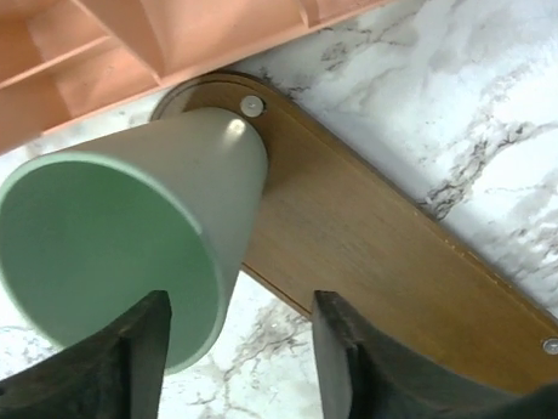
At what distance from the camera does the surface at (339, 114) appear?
275 mm

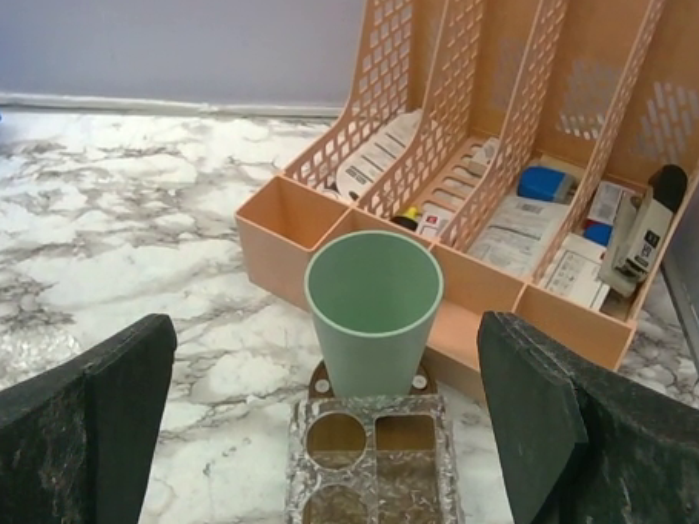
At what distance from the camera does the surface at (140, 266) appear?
600 mm

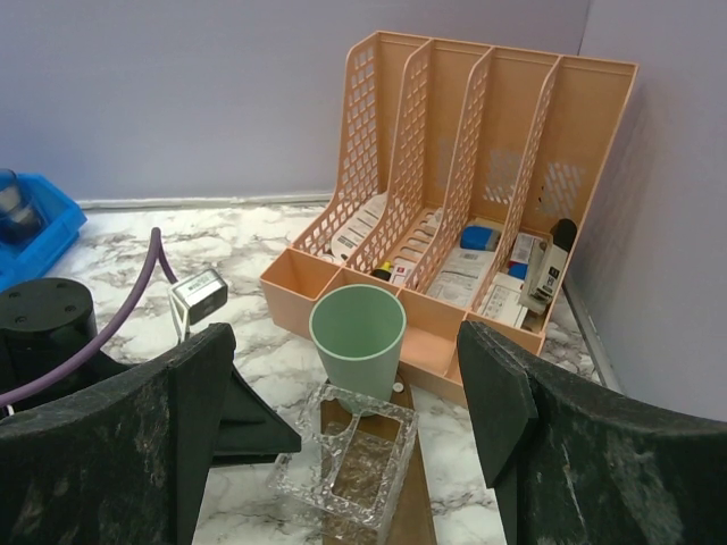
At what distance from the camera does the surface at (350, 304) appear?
442 mm

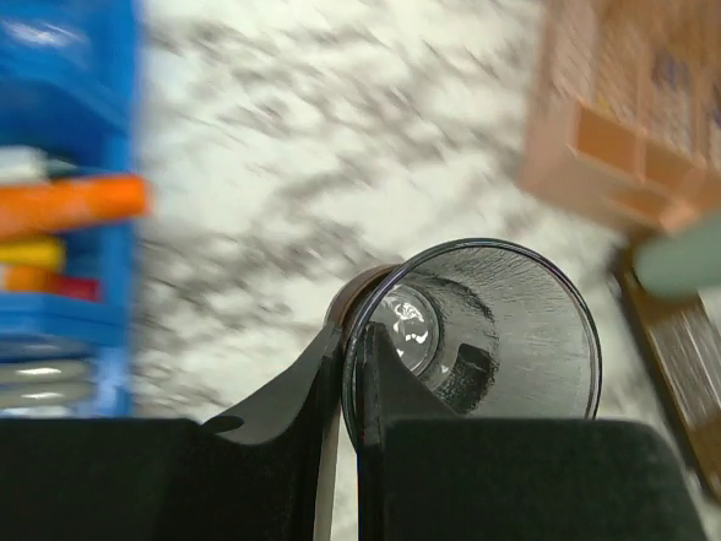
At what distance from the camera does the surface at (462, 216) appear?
492 mm

